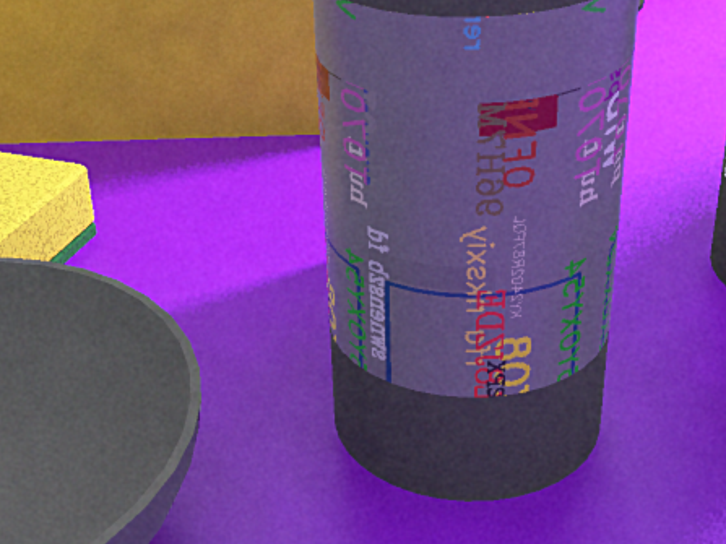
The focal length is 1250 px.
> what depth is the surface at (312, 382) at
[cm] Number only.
44.1
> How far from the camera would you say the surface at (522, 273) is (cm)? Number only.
34.6
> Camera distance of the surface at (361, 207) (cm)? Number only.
34.9
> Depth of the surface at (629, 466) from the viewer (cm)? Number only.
40.0
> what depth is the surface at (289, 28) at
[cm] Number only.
58.7
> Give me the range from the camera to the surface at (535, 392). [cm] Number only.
37.0
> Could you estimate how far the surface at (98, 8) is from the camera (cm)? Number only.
58.3
